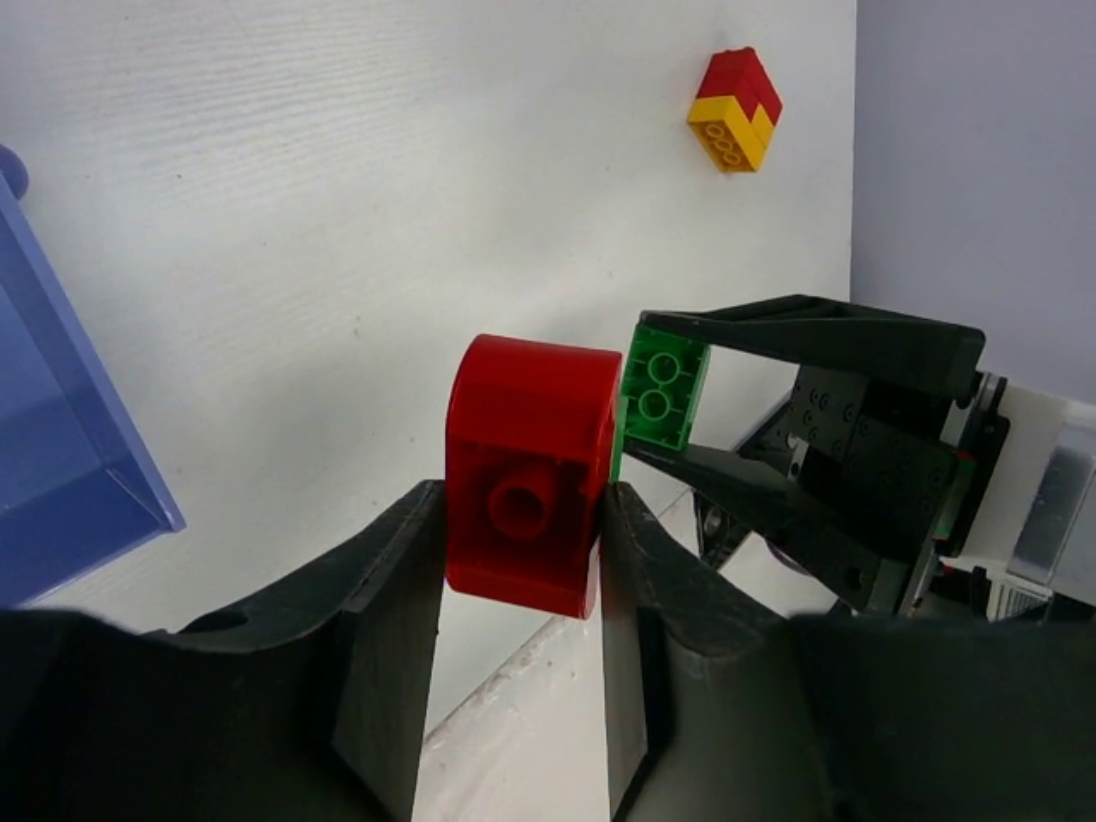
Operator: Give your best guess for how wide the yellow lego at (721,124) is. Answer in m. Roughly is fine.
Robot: 0.04 m
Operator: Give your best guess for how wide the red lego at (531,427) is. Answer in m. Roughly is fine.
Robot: 0.03 m
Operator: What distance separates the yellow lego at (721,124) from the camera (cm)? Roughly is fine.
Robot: 46 cm
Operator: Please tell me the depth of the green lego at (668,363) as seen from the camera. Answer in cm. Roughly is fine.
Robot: 28 cm
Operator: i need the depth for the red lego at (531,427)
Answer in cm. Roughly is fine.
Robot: 13 cm
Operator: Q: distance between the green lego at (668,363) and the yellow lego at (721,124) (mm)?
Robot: 269 mm
